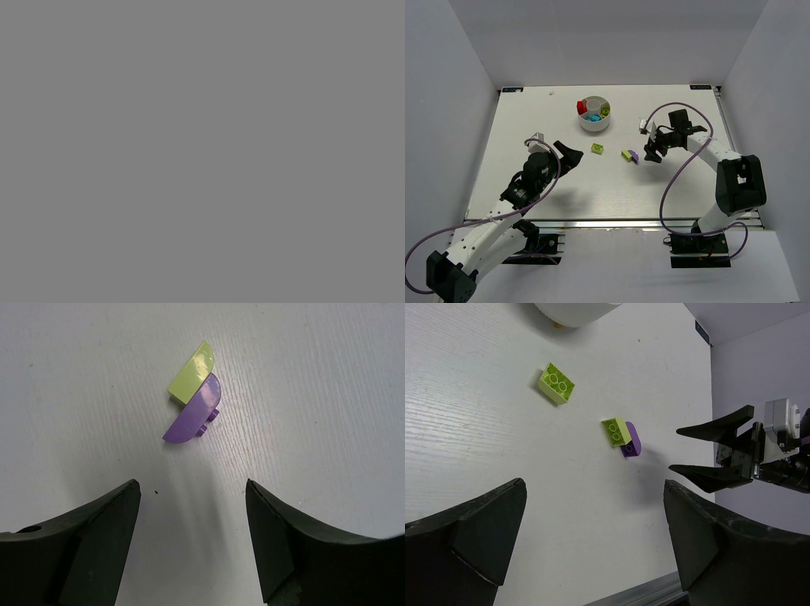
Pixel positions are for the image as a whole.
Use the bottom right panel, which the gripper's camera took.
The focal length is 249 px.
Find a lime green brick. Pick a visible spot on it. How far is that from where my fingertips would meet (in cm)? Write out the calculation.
Where the fingertips would meet: pixel (593, 484), depth ~ 14.9 cm
Lime green brick: pixel (557, 383), depth ~ 33.0 cm
Forward = object depth - fingertip depth = 33.0 - 14.9 = 18.1 cm
Right of the fingertips ~ -5.5 cm
Down from the fingertips ~ -11.5 cm
Straight-line distance = sqrt(forward**2 + right**2 + down**2) = sqrt(18.1**2 + (-5.5)**2 + (-11.5)**2) = 22.1 cm
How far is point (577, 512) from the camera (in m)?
0.362
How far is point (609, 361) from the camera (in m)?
0.438
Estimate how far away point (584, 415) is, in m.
0.386
